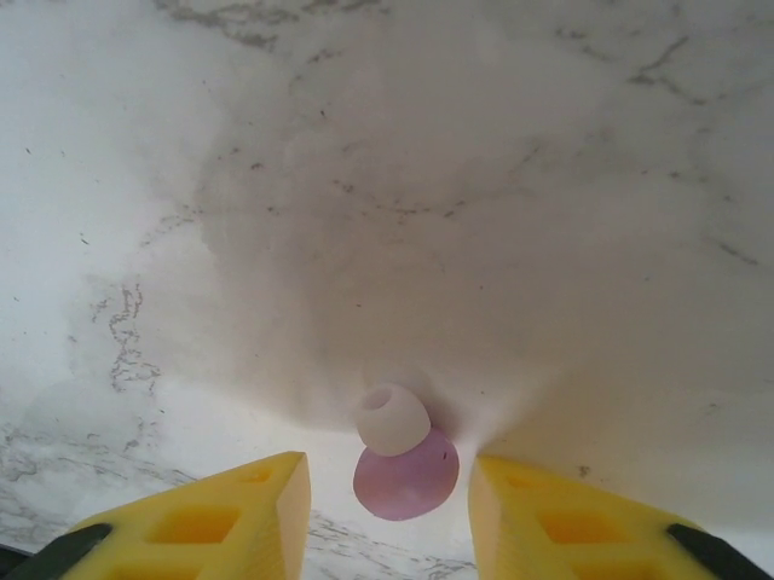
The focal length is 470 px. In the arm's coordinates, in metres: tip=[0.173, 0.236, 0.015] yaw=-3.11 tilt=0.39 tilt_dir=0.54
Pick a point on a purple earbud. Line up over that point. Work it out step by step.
Purple earbud: pixel (408, 481)
Going straight down, the gripper lands at: (394, 469)
Gap right in the image ≈ 0.004 m
Gap up in the image ≈ 0.008 m (measured in the arm's xy plane; from this camera angle, the point appears below the landing spot)
Image right, in the arm's axes = (cos(yaw), sin(yaw)) = (cos(-3.11), sin(-3.11)) = (-1.000, -0.032)
Image up, in the arm's axes = (-sin(yaw), cos(yaw)) = (0.032, -1.000)
Move = gap right × image right + gap up × image up = 0.004 × (-1.000, -0.032) + 0.008 × (0.032, -1.000) = (-0.004, -0.008) m
New position = tip + move = (0.173, 0.236) + (-0.004, -0.008) = (0.169, 0.228) m
Distance to move = √((-0.004)² + (-0.008)²) = 0.009 m
Lined up before moving (within 0.02 m)? 0.009 < 0.02, so yes
